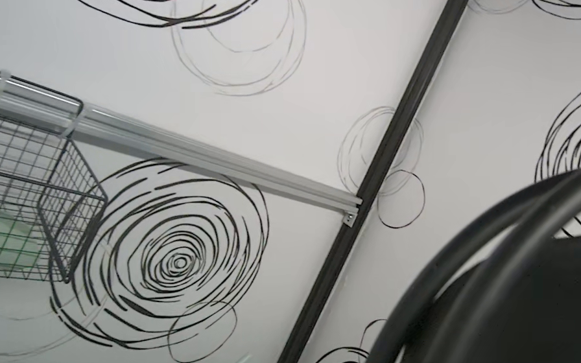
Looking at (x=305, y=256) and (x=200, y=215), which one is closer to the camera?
(x=200, y=215)

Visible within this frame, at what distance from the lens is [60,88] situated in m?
0.587

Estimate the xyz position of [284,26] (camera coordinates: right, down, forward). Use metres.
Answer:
(-0.003, -0.223, 0.692)

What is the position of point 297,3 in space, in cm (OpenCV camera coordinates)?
(1.6, -25.6, 68.7)

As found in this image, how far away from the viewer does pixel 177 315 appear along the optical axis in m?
0.803

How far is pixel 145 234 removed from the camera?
0.722 m

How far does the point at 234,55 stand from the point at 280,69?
0.079 meters

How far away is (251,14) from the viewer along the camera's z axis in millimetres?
660

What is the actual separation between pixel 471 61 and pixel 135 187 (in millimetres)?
621

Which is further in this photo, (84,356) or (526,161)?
(84,356)

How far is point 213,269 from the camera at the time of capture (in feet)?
2.648

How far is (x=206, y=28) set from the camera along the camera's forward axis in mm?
639

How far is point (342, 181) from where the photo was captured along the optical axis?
0.887 m

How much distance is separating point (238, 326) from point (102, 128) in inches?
17.54

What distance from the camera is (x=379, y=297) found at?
852 mm

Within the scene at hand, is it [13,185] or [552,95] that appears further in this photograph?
[552,95]

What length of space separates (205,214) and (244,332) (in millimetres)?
268

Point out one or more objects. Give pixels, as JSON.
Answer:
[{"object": "cable", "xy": [493, 210]}]
